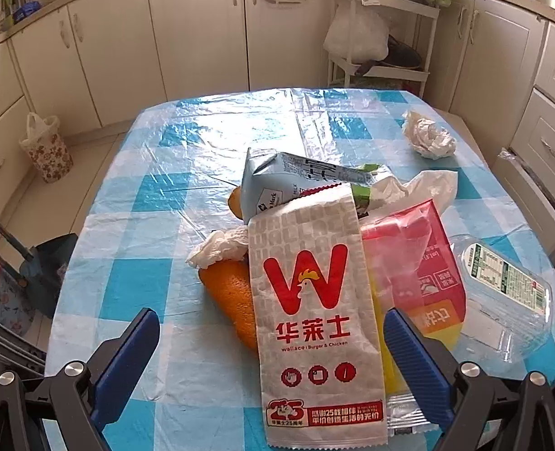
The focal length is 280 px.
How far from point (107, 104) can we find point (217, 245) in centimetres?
127.1

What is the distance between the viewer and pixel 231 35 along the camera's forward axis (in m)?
0.906

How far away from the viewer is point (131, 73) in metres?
0.950

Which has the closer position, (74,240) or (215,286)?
(215,286)

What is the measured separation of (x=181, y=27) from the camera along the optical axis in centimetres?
84.5

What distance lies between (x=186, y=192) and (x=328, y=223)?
0.165 meters

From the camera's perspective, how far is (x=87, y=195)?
913 mm

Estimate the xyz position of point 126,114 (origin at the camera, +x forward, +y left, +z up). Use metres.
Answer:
(1.099, 0.702, 0.525)

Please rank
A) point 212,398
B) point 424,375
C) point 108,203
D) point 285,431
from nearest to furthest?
point 424,375 < point 285,431 < point 212,398 < point 108,203

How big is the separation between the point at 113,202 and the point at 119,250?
0.229ft

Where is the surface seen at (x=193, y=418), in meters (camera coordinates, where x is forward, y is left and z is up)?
(0.133, 0.050, -0.116)

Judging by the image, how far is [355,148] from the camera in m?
0.320

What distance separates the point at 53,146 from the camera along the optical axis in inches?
34.90

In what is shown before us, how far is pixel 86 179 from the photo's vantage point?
97.7 centimetres

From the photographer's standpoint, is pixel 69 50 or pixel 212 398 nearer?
pixel 212 398

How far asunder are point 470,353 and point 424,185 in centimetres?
13.3

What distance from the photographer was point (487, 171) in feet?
0.977

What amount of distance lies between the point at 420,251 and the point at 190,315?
15.5 cm

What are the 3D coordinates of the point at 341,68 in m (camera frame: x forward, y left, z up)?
(0.925, -0.246, 0.600)

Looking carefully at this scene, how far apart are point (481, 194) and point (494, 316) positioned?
0.208 metres

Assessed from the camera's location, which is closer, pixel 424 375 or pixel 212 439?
pixel 424 375

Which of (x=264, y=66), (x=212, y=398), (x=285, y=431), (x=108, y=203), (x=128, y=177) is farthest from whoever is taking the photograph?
(x=264, y=66)

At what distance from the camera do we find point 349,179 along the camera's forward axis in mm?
214
